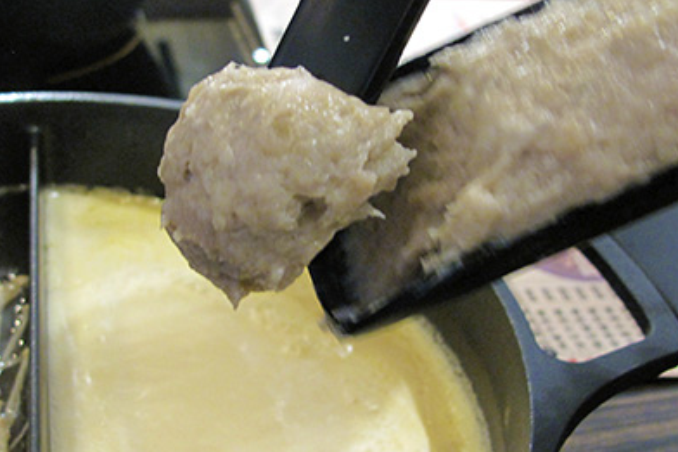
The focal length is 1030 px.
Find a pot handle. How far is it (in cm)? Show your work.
Pixel: (613, 368)
Endpoints: (540, 435), (654, 286)
Size in pixels = sqrt((654 - 540)^2 + (435 - 286)^2) = 188 px
Physical size ≈ 6.5 cm
Depth = focal length * physical size / size in pixels = 1030 * 6.5 / 188 = 35.6 cm
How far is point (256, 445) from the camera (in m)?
0.40
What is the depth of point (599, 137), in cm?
30.2
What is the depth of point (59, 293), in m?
0.46
